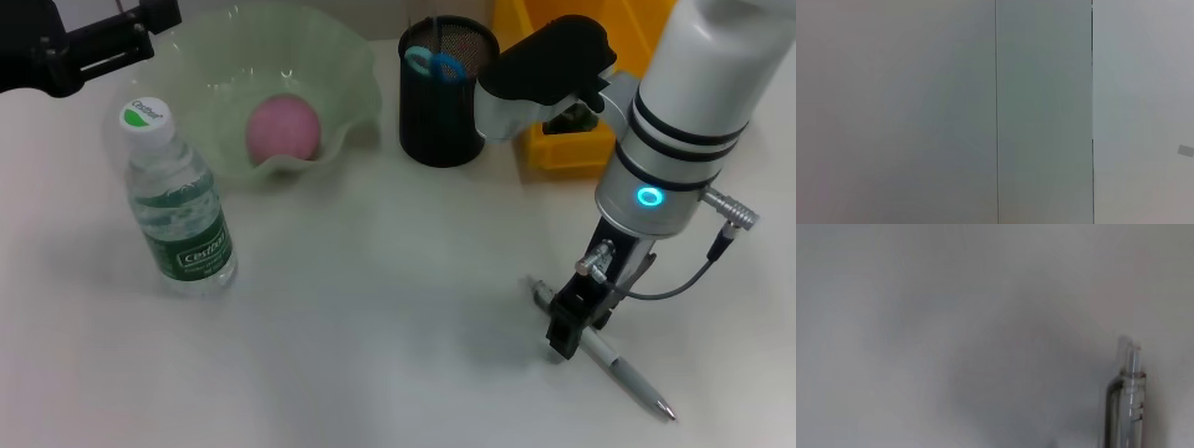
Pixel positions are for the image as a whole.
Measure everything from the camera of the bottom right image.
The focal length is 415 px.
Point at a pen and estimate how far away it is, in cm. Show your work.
Location: (1129, 400)
Endpoints: (1106, 392), (1145, 393)
Apparent span = √((1145 − 1106)² + (393 − 392)²) = 39 px
Actual span ≈ 1.6 cm
Distance = focal length × actual span / apparent span = 415 × 1.6 / 39 = 17.0 cm
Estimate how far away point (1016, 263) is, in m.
0.19
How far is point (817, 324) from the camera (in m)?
0.20
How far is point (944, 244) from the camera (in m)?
0.19
